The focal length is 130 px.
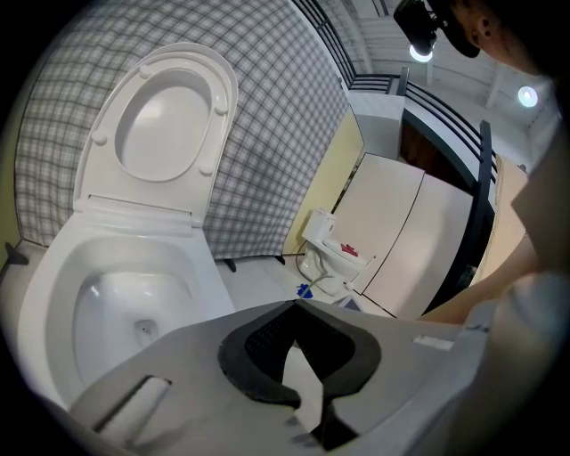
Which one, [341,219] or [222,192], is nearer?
[222,192]

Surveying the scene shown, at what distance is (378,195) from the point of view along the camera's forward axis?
56.96 inches

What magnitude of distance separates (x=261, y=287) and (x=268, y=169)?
2.621 feet

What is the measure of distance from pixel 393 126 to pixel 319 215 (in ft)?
6.729

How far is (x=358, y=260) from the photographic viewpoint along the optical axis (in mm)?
1041

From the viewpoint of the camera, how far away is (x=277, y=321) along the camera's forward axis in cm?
7.5

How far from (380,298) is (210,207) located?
183.3 cm

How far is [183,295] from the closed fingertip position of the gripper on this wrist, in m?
0.265

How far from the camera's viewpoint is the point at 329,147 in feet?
3.575

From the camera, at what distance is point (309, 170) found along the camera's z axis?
107.2cm

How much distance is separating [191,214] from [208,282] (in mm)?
237

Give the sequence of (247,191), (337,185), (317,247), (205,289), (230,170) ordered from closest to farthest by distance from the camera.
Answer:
(205,289) → (230,170) → (247,191) → (317,247) → (337,185)

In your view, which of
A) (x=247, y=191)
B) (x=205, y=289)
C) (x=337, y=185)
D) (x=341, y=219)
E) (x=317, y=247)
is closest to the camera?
(x=205, y=289)

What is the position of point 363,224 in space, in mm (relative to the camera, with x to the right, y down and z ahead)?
(923, -42, 1510)

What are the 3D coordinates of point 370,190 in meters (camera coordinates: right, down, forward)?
(1.040, -0.485, 1.516)

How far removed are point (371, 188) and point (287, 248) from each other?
1.291 m

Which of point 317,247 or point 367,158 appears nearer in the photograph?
point 317,247

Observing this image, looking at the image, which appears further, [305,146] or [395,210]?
[395,210]

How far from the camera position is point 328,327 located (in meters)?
0.062

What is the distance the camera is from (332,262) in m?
1.154

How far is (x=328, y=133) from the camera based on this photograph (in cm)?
99.1

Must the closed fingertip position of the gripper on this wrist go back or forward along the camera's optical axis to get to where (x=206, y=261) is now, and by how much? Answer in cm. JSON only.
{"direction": "forward", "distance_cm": 17.3}

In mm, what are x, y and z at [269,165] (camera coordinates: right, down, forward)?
(-115, -394, 789)

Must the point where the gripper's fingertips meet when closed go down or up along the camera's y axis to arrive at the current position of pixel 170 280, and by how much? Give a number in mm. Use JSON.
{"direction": "down", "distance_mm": 75}

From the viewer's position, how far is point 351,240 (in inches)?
61.73

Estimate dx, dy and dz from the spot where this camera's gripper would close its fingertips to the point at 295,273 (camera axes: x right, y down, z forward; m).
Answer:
(0.064, 0.394, 1.166)

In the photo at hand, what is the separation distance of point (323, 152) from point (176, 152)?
1114mm
